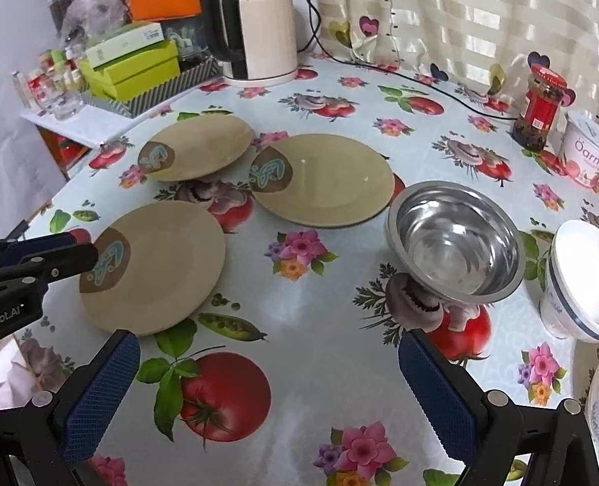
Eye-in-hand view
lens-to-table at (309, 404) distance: 8 inches.
